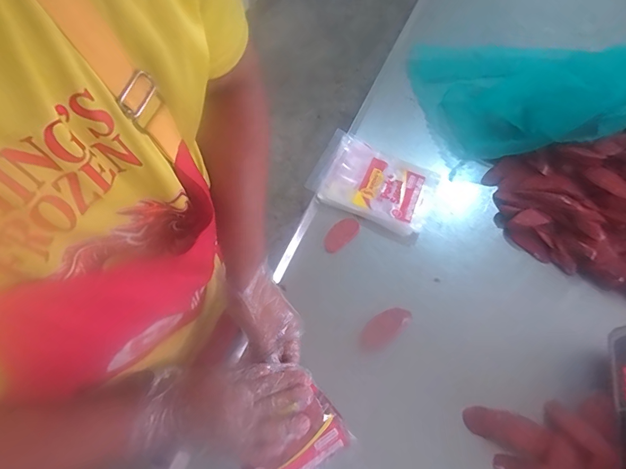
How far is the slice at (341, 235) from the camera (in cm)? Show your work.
Endpoints: (324, 247), (356, 220)
Actual span ≈ 7.9 cm
Span in the image = √((356 − 324)² + (247 − 220)²) = 42 px
Focal length ≈ 390 px
Depth = focal length × actual span / span in the image = 390 × 7.9 / 42 = 73.4 cm
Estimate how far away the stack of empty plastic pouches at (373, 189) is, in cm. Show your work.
Endpoints: (319, 161), (429, 211)
Actual span ≈ 23.8 cm
Span in the image = √((429 − 319)² + (211 − 161)²) = 121 px
Depth = focal length × actual span / span in the image = 390 × 23.8 / 121 = 76.7 cm
